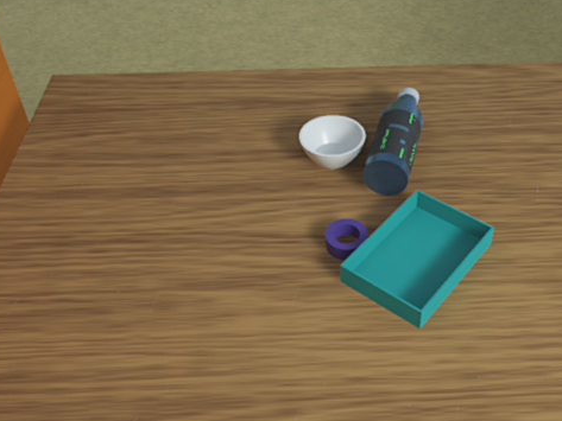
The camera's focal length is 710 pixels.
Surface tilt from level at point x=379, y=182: 90 deg
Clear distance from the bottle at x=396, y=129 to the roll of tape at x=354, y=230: 2.8 inches
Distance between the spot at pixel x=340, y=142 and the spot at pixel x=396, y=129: 3.9 inches
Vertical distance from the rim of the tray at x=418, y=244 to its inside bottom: 1.0 inches
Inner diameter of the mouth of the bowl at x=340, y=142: 3.2 inches
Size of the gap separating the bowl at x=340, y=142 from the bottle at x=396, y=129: 0.4 inches
